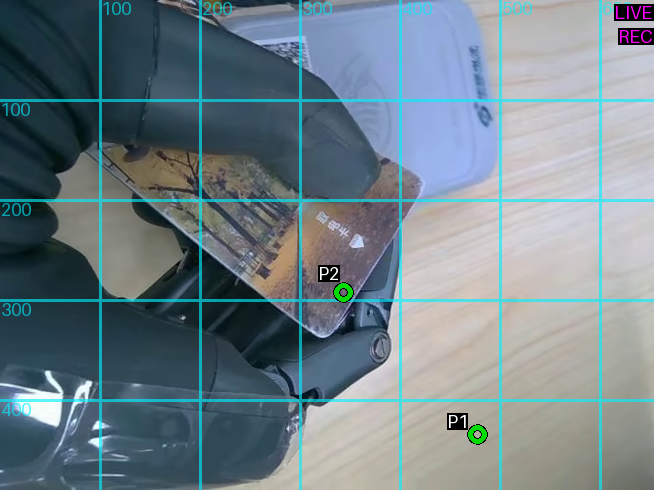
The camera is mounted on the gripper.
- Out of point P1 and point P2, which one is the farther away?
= point P1
